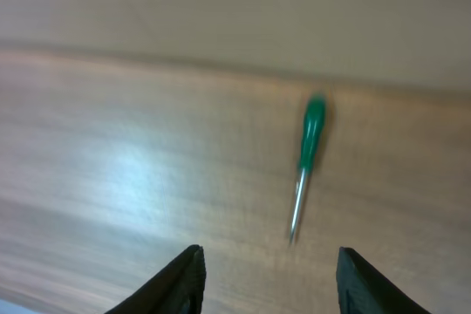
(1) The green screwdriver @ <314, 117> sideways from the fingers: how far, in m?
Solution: Probably 0.039 meters right.
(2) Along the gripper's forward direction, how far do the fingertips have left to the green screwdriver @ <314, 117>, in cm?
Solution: About 17.8 centimeters, forward only.
